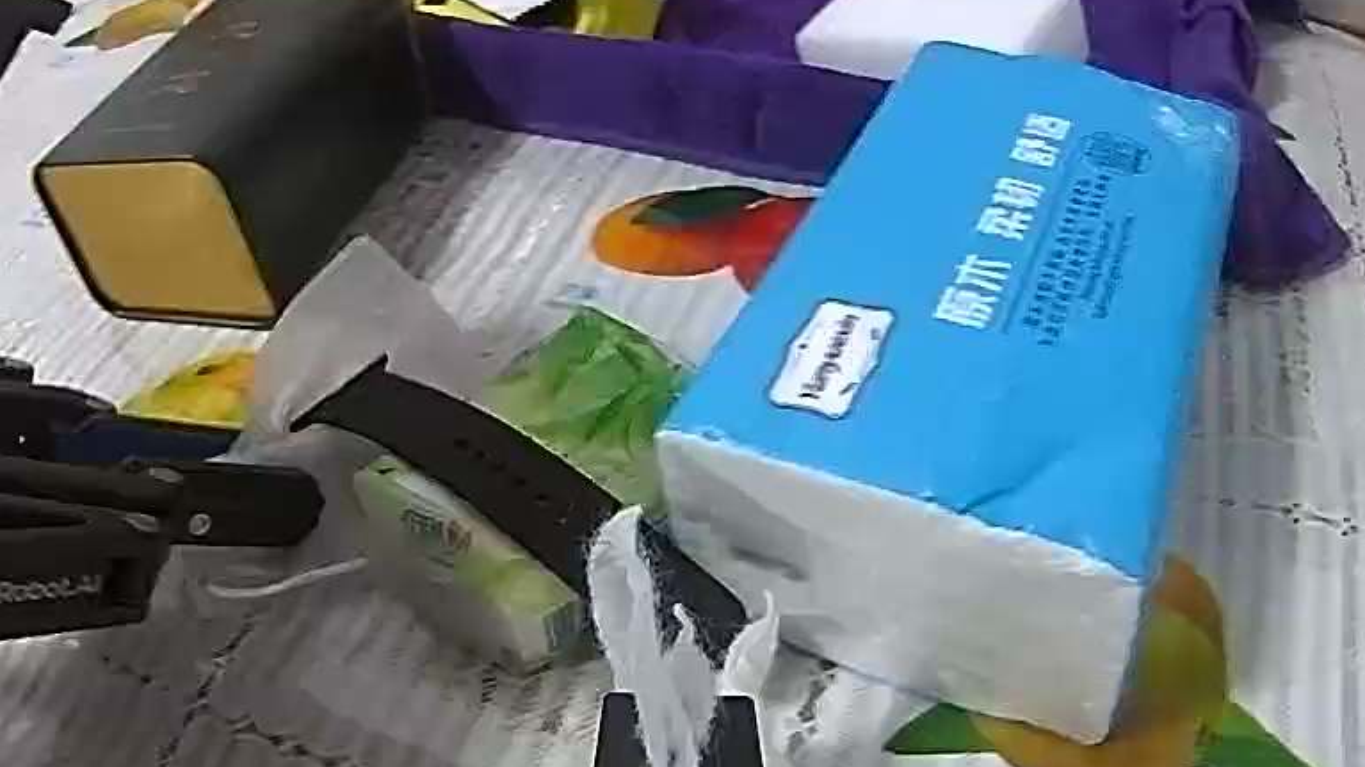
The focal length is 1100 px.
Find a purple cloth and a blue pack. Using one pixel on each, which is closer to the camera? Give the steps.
Purple cloth: at (579, 91), depth ≈ 34.5 cm
Blue pack: at (924, 445), depth ≈ 17.7 cm
Depths: 17.7 < 34.5
Closer to the camera: blue pack
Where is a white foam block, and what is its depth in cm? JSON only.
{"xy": [885, 11], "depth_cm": 32.5}
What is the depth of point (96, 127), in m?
0.292
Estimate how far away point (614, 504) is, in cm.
21.6
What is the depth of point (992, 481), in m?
0.172
